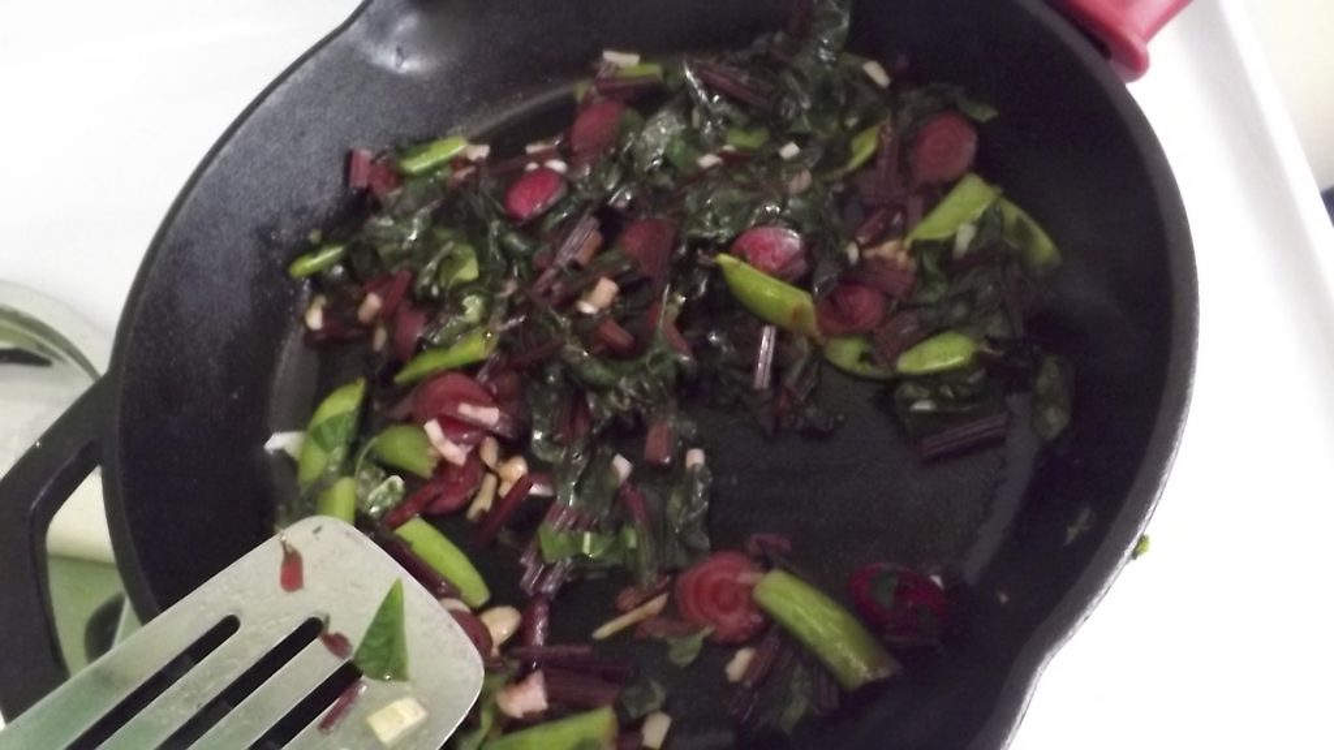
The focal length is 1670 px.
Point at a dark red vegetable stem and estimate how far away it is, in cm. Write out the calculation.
Pixel: (414, 567)
Edge pixels: (374, 531), (456, 598)
Size in pixels = √((456 - 374)² + (598 - 531)²) = 106 px
Physical size ≈ 3.4 cm
Distance = focal length × physical size / size in pixels = 1670 × 3.4 / 106 = 53.6 cm
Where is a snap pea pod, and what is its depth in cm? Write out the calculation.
Pixel: (825, 630)
Edge pixels: (761, 578), (883, 679)
Size in pixels = √((883 - 761)² + (679 - 578)²) = 158 px
Physical size ≈ 4.7 cm
Distance = focal length × physical size / size in pixels = 1670 × 4.7 / 158 = 49.7 cm
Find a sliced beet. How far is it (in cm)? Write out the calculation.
Pixel: (722, 597)
Edge pixels: (701, 563), (747, 639)
Size in pixels = √((747 - 701)² + (639 - 563)²) = 89 px
Physical size ≈ 2.8 cm
Distance = focal length × physical size / size in pixels = 1670 × 2.8 / 89 = 52.5 cm
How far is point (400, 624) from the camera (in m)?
0.470
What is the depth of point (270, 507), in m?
0.556
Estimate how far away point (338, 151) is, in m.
0.581
